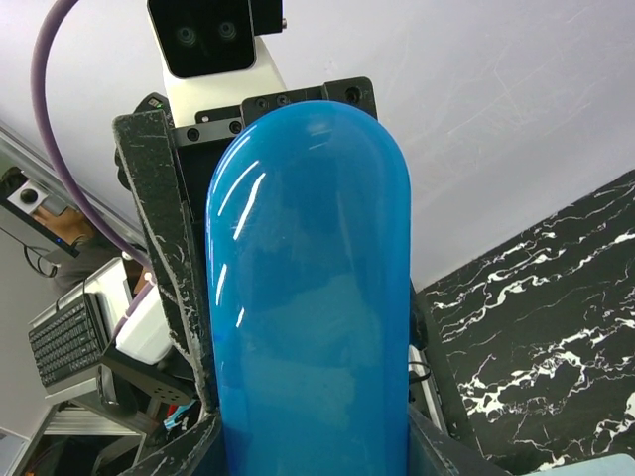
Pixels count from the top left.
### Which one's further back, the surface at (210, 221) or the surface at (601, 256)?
surface at (601, 256)

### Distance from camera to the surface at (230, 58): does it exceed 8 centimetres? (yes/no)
Yes

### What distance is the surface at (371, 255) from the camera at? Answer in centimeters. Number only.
10.1

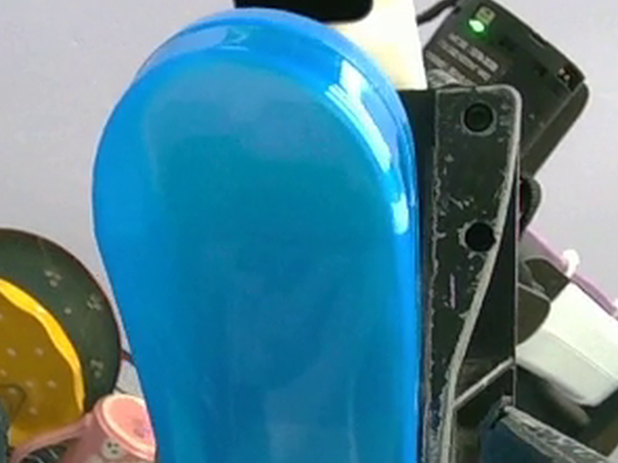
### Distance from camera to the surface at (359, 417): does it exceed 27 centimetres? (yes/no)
No

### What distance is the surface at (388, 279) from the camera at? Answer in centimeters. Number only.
13.7

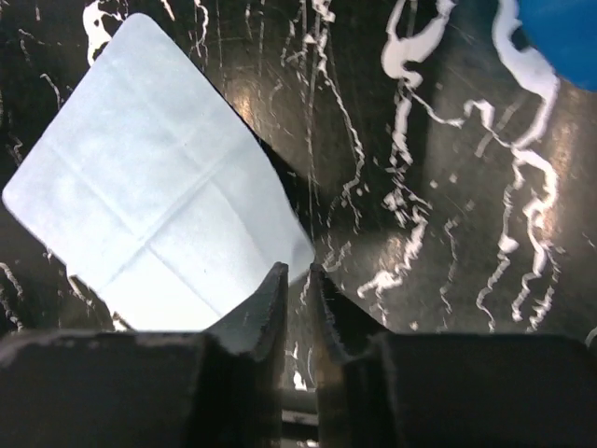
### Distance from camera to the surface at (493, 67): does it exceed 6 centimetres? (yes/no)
Yes

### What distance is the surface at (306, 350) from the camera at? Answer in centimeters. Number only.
20.4

